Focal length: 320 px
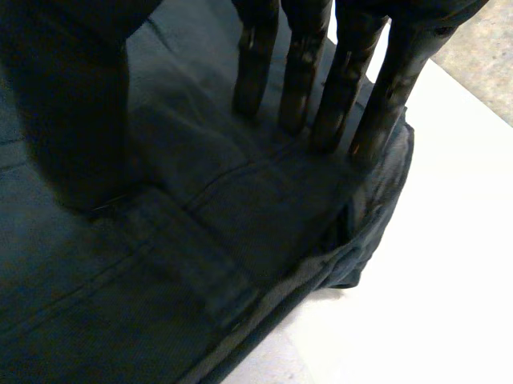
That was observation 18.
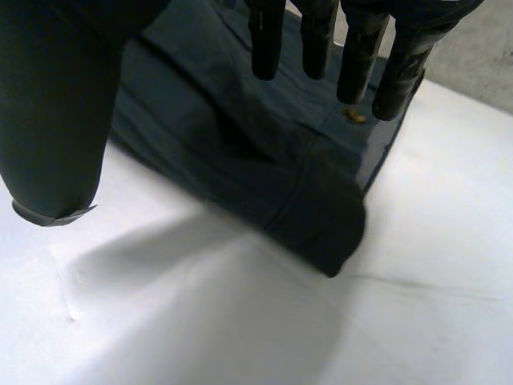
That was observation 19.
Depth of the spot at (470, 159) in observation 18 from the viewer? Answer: The spot at (470, 159) in observation 18 appears at a camera distance of 13.2in.
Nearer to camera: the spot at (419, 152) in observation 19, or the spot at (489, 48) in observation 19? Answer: When the spot at (419, 152) in observation 19 and the spot at (489, 48) in observation 19 are compared by distance to the camera, the closer is the spot at (419, 152) in observation 19.
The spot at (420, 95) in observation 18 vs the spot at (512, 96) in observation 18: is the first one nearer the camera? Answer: Yes.
